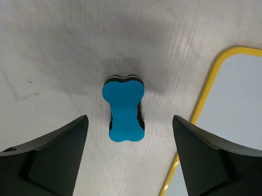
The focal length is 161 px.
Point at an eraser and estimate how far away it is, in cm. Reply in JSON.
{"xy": [124, 110], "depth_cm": 16.0}
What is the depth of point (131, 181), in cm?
24.6
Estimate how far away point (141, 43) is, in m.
0.15
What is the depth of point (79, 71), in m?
0.16
